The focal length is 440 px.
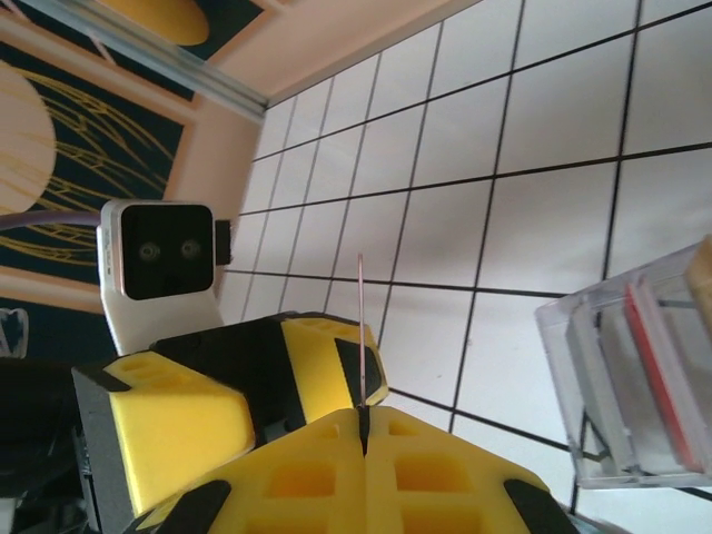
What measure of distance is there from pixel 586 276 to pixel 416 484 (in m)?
0.276

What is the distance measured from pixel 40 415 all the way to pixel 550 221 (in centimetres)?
33.9

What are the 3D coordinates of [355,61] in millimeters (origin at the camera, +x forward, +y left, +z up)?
(603, 0, 290)

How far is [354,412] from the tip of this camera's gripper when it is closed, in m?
0.009

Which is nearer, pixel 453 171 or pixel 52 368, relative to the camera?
pixel 52 368

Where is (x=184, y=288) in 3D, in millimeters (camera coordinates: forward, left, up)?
(202, 79, -8)

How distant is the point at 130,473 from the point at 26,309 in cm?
67.2

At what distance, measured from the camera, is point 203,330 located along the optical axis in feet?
0.643

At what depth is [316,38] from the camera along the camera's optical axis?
2.057 feet

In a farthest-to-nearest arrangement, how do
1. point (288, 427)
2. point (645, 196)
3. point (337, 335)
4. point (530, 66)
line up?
1. point (530, 66)
2. point (645, 196)
3. point (288, 427)
4. point (337, 335)

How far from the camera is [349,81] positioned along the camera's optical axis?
60.0 cm

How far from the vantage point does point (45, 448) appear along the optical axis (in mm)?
211

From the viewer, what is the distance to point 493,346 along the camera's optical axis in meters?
0.341

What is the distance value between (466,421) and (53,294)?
2.092 feet

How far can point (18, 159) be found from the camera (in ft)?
2.077

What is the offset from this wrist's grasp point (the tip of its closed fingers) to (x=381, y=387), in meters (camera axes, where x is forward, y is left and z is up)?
(0.070, -0.007, -0.009)

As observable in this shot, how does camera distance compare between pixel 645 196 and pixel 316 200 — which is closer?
pixel 645 196

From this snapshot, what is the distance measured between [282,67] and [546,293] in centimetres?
59.6

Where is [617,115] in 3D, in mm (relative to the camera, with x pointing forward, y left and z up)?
(311, -188, 112)

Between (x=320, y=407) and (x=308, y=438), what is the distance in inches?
4.55

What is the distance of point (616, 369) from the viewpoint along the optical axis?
272 mm

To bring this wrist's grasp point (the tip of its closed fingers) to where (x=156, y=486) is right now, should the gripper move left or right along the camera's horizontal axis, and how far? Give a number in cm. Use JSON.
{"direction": "left", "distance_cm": 5.7}

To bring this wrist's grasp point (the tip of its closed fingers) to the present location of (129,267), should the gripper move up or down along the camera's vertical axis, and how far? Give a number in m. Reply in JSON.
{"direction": "up", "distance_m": 0.036}

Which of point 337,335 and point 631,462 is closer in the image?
point 337,335

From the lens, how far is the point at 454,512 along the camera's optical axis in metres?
0.057

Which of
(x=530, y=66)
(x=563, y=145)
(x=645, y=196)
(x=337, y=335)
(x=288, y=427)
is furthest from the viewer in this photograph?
(x=530, y=66)

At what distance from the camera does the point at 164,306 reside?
0.198 meters
